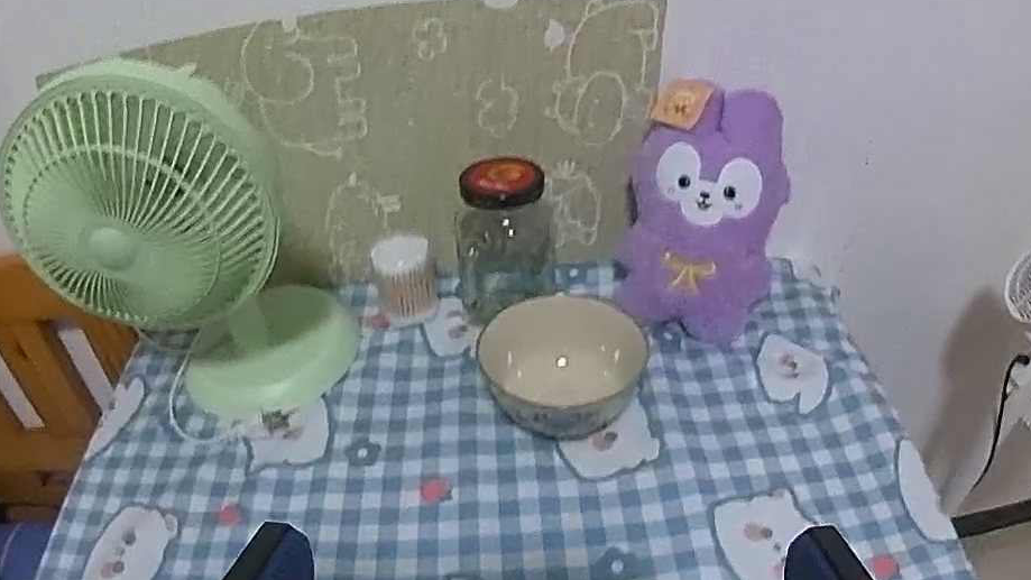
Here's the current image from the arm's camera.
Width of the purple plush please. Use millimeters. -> 120 millimeters
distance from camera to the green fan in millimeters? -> 352 millimeters
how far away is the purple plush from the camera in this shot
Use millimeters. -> 549 millimeters
